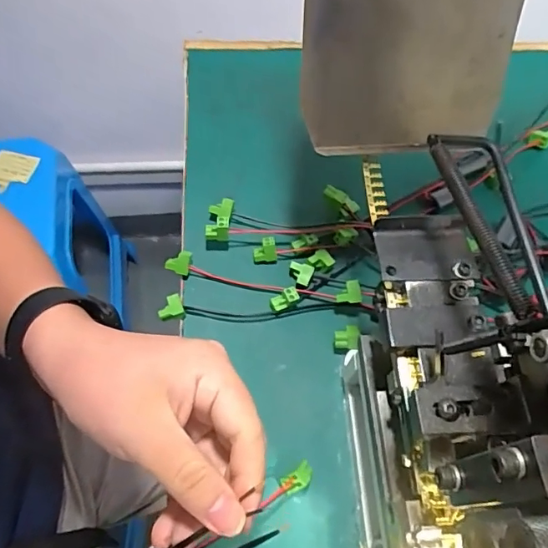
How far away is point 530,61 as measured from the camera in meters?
0.520

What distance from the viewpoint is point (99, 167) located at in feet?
3.279

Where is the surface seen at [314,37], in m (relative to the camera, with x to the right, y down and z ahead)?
(0.022, -0.130, 0.275)

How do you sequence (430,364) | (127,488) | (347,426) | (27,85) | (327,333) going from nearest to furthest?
(430,364) → (347,426) → (327,333) → (127,488) → (27,85)

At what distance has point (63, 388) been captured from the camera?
0.244m

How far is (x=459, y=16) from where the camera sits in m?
0.275

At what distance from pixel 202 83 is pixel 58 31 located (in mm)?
460

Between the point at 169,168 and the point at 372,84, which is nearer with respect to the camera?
the point at 372,84

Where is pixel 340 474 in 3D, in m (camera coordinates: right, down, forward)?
(0.043, 0.131, 0.321)

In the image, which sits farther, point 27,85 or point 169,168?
point 169,168

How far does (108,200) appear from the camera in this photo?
3.570 feet

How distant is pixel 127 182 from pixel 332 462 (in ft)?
2.845

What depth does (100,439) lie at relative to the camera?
9.02 inches

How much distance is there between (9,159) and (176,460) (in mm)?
761

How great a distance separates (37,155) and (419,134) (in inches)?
29.16

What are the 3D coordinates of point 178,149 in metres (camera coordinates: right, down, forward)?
(-0.193, -0.252, 0.999)

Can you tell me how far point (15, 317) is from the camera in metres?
0.276

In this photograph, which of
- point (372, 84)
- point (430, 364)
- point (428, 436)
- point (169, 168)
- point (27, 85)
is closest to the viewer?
point (428, 436)

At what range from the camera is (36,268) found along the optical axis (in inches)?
12.95

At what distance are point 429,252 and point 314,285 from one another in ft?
0.423

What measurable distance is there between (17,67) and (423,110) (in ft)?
2.708

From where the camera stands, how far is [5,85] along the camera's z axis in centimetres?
87.5

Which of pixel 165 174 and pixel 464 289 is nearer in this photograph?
pixel 464 289
